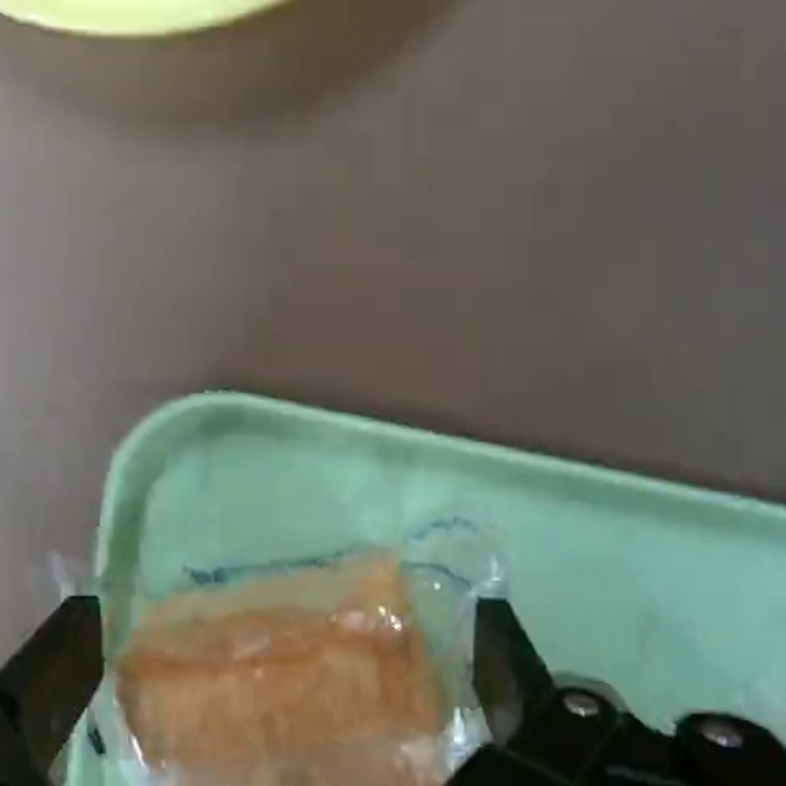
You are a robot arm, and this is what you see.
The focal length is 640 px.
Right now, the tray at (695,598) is 12.1 cm from the gripper tips.
